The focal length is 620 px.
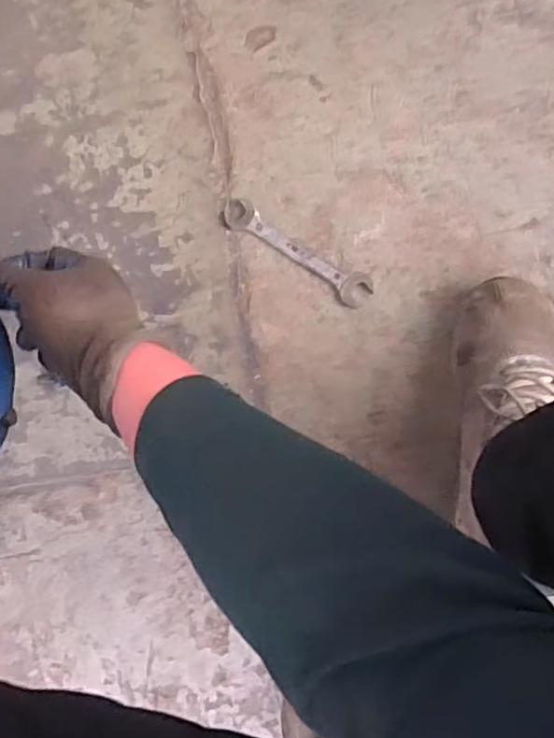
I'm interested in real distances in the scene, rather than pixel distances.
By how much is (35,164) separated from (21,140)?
30mm

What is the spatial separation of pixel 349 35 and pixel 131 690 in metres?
0.751

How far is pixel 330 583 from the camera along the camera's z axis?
0.278 meters

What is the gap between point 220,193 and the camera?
0.650 metres

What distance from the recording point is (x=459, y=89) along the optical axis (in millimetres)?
648

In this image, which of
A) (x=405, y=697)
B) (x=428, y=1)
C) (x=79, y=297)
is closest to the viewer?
(x=405, y=697)

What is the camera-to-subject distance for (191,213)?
65.5 cm

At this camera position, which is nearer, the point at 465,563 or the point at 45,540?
the point at 465,563

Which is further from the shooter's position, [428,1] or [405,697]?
[428,1]

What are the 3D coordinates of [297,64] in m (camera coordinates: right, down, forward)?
(0.022, -0.324, 0.645)

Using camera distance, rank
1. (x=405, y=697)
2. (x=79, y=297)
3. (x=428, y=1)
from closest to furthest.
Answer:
1. (x=405, y=697)
2. (x=79, y=297)
3. (x=428, y=1)

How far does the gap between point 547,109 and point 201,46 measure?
0.371 m

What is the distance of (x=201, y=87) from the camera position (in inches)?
25.48

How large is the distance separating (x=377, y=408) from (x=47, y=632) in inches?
17.61

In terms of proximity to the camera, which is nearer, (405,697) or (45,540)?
(405,697)

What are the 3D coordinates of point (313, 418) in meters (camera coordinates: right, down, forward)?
(0.039, 0.054, 0.675)

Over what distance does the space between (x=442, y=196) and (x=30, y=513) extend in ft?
1.859

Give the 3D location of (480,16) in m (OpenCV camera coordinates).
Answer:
(0.213, -0.369, 0.641)

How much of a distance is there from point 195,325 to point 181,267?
2.55 inches

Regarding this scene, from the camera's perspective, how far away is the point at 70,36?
0.645 meters

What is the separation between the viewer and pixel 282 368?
0.664 m

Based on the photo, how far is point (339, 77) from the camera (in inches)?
25.35

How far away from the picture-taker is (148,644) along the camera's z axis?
69.2 cm
